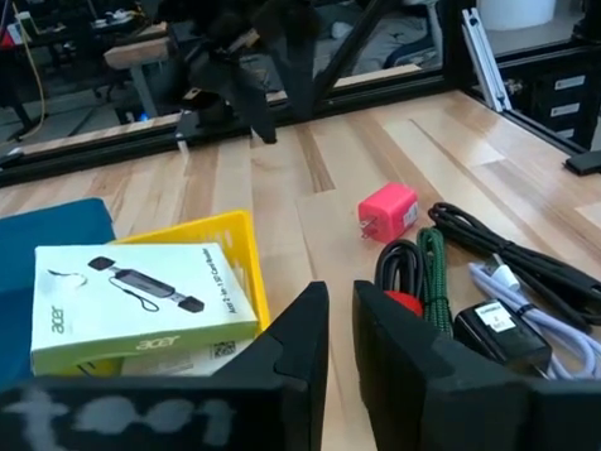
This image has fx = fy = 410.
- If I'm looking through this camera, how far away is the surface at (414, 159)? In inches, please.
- It's 17.6 inches away.
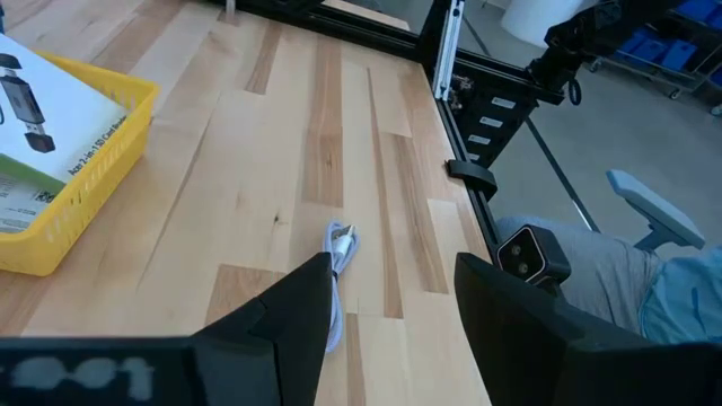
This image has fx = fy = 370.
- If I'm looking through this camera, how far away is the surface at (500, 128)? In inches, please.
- It's 27.4 inches away.
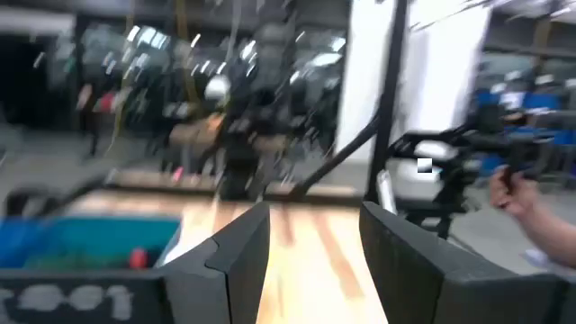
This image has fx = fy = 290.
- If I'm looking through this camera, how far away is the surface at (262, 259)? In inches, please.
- It's 3.5 inches away.
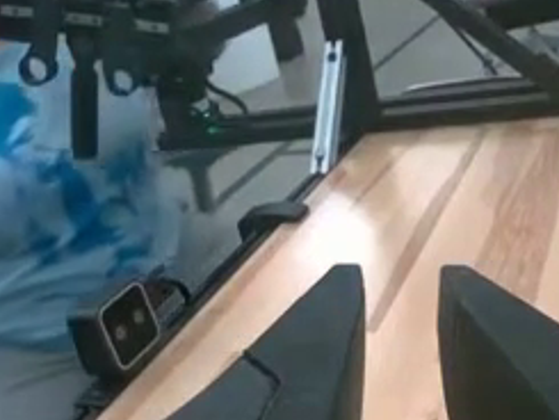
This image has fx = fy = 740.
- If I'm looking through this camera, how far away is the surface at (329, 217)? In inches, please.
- It's 25.0 inches away.
